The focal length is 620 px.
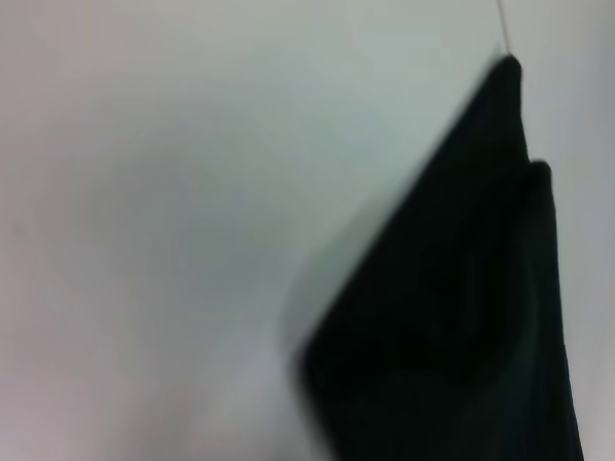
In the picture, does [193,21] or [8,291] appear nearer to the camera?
[8,291]

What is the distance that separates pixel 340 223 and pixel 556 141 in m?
0.259

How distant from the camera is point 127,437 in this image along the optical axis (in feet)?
0.431

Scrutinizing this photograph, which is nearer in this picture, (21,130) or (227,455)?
(21,130)

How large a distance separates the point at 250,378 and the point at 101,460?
1.83 inches

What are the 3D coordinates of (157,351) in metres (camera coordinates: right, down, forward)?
(-0.033, 0.027, 0.138)

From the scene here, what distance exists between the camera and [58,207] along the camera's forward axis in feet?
0.383

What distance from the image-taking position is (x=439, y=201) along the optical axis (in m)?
0.256

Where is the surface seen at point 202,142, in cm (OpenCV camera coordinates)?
(-2.5, -2.1, 14.6)

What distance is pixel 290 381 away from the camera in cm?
17.9

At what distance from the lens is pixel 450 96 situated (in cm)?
26.5

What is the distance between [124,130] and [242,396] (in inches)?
2.93

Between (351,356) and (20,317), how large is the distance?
0.380 ft

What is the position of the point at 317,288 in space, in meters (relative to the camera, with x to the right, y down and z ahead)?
(0.003, 0.018, 0.188)

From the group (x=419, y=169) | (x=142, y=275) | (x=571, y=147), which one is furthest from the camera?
(x=571, y=147)

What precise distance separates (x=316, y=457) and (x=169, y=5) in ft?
0.439

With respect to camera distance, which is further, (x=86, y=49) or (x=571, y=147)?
(x=571, y=147)

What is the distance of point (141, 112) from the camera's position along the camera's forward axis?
5.18 inches

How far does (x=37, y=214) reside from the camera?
0.113 m

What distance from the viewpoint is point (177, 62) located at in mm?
139

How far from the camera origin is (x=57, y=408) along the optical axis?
0.118 metres

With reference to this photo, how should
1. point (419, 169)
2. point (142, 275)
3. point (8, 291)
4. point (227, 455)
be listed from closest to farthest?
1. point (8, 291)
2. point (142, 275)
3. point (227, 455)
4. point (419, 169)
